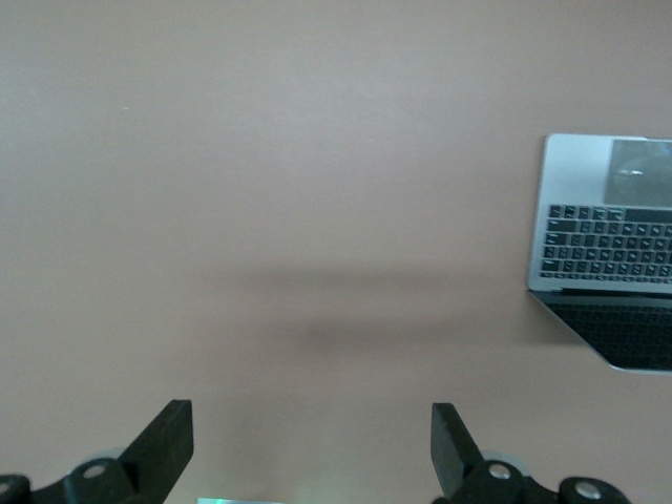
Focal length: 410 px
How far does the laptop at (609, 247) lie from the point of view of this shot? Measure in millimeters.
Somewhere near 549 mm.
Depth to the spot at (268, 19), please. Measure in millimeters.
The camera is 511 mm from the spot at (268, 19).
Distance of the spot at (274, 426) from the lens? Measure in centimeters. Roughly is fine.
The spot at (274, 426) sits about 62 cm away.
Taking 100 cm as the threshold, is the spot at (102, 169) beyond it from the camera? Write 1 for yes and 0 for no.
0
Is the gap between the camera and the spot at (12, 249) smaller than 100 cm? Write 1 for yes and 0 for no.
1
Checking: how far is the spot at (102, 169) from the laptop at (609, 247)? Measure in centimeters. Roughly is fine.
They're about 70 cm apart.
